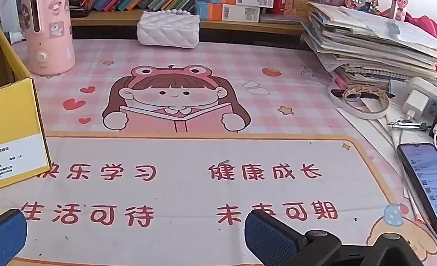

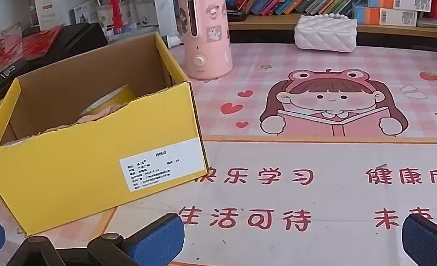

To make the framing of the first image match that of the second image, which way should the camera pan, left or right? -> left
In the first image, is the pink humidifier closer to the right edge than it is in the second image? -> no
